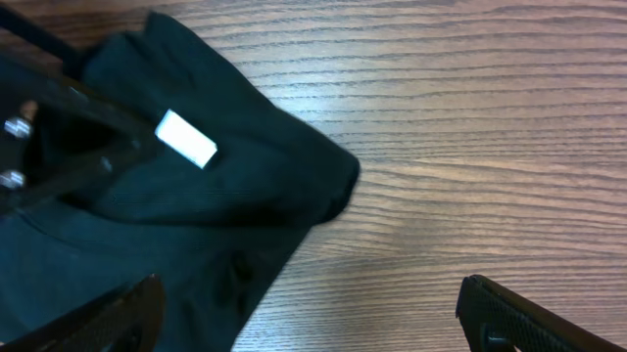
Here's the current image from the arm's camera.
### Is the target, the black cloth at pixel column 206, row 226, left or right of where the fingers are?
Left.

### how far forward must the claw go to be level with the black cloth
Approximately 11.7 centimetres.

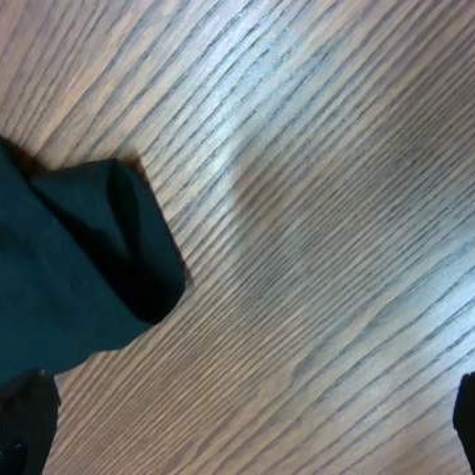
### Is the target, the black cloth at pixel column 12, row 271, left or right of where the fingers are?
Left.

### how far forward must the claw go to be level with the black cloth
Approximately 12.1 centimetres.

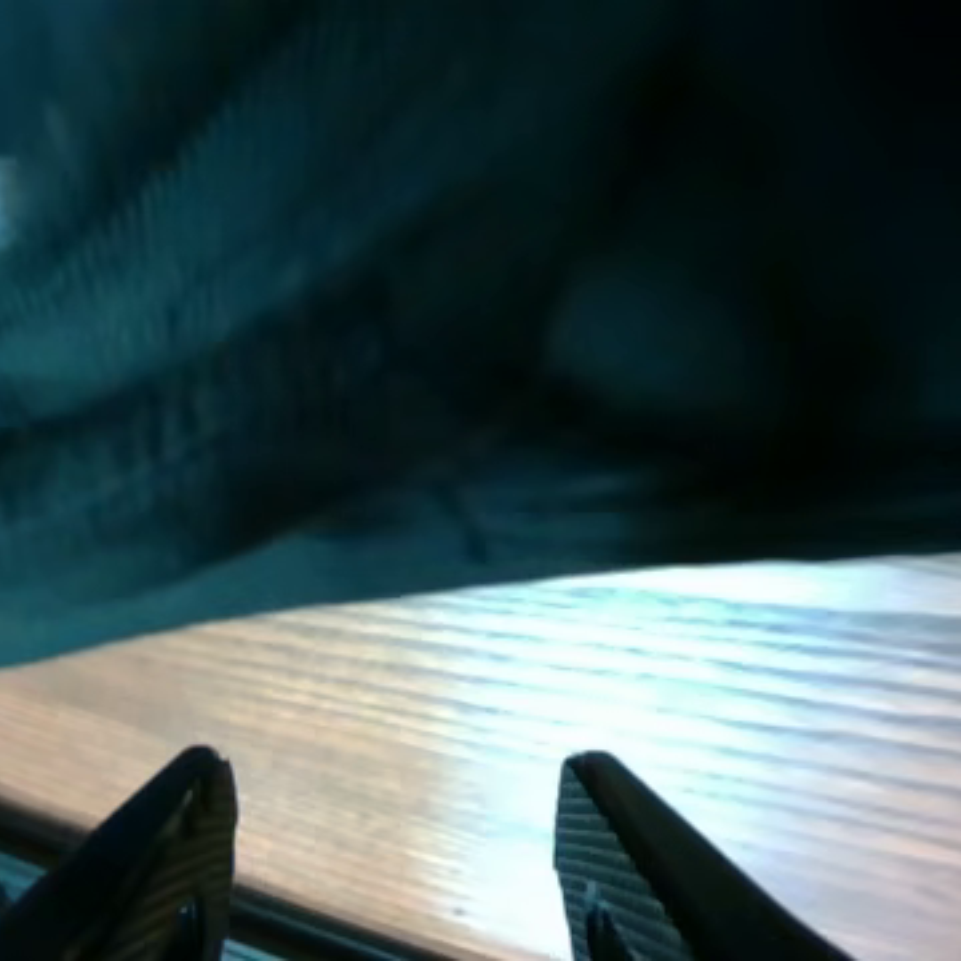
### Is the target, the black cloth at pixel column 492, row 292, left or right of where the fingers are?
Right.

### how far forward must the claw go to be level with the black cloth
Approximately 6.5 centimetres.

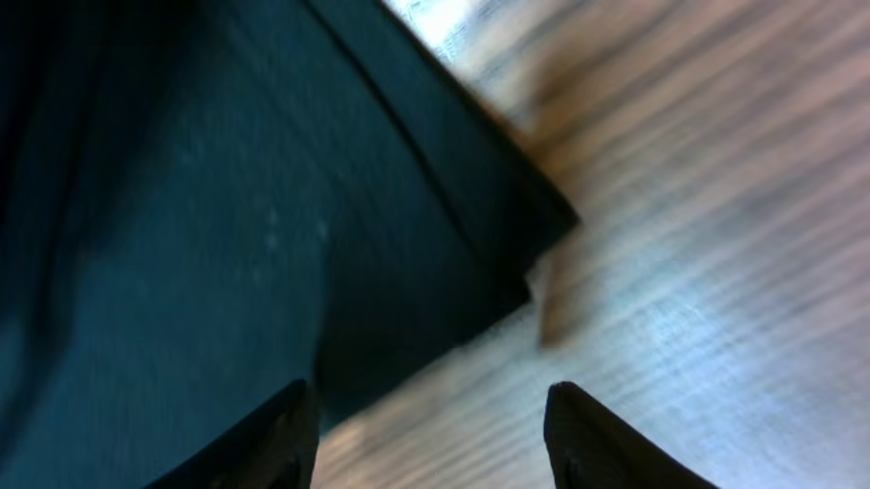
### Is the target, the black cloth at pixel column 282, row 218, left or right of where the fingers are?
Left.

### how far forward must the claw go to be level with the black cloth at pixel column 282, row 218
Approximately 2.7 centimetres.

